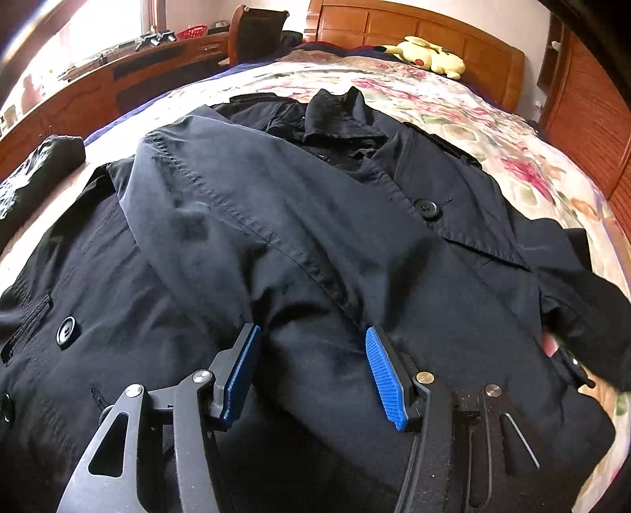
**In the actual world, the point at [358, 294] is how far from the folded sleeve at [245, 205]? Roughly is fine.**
7 centimetres

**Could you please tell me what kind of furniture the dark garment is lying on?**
A bed with a floral cover

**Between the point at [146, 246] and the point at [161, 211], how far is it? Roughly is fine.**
2 centimetres

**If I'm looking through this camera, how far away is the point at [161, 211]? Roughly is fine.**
11 centimetres

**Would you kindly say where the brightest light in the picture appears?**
At the upper left

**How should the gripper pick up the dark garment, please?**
Pinch a fold of the fabric gently, keeping clear of the buttons, and lift slowly.

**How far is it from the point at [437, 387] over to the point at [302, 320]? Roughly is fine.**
6 centimetres

